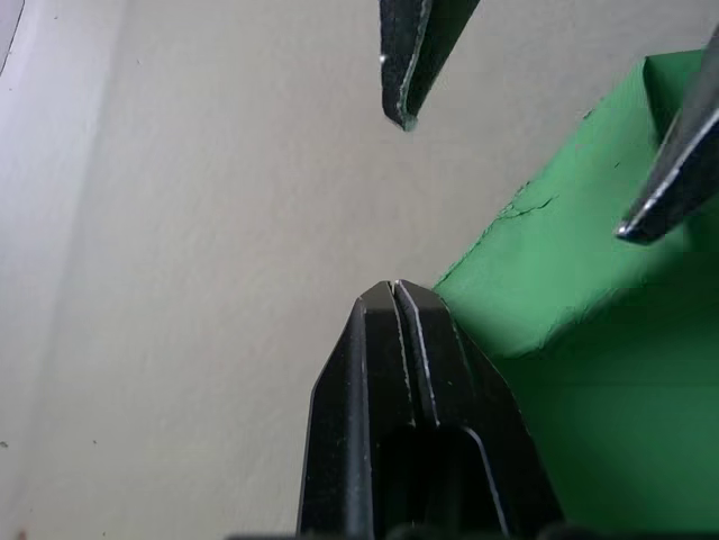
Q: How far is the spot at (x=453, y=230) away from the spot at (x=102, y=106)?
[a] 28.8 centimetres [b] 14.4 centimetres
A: b
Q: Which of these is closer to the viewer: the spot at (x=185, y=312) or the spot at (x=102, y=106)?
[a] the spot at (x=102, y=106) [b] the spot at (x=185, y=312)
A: b
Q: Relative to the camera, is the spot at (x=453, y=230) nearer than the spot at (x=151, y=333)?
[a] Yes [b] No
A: a
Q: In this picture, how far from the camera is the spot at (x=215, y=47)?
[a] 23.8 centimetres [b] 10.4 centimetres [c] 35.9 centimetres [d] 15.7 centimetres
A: d
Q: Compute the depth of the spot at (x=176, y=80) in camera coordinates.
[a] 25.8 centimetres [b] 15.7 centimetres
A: b
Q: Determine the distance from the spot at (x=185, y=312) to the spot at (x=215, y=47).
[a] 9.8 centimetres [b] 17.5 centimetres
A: a
